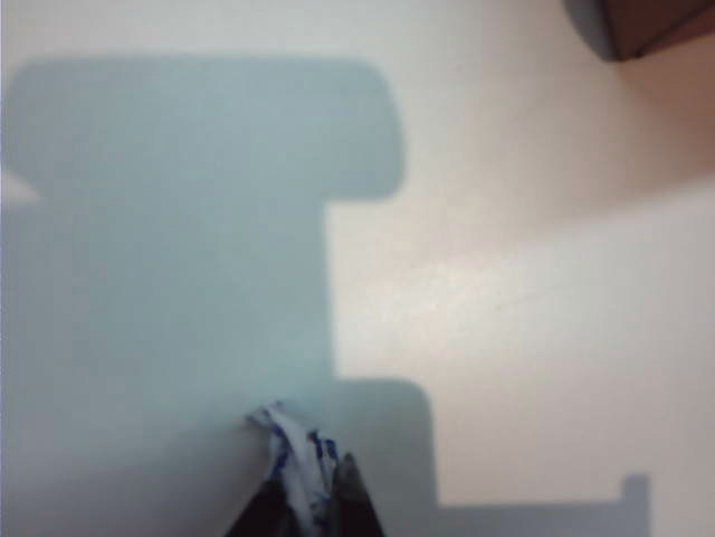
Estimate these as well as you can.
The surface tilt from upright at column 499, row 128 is 90°.
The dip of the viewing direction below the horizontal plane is 85°.
